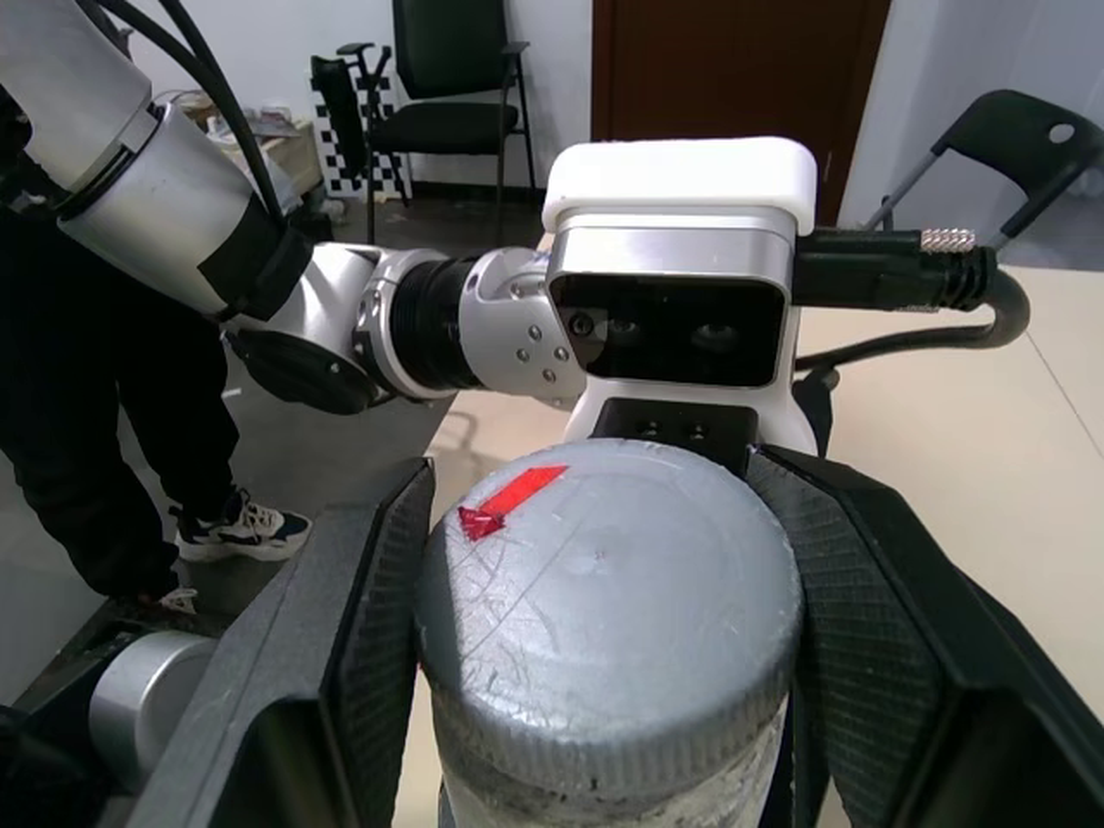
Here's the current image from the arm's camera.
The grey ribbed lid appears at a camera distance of 8 cm.
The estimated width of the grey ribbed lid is 4 cm.
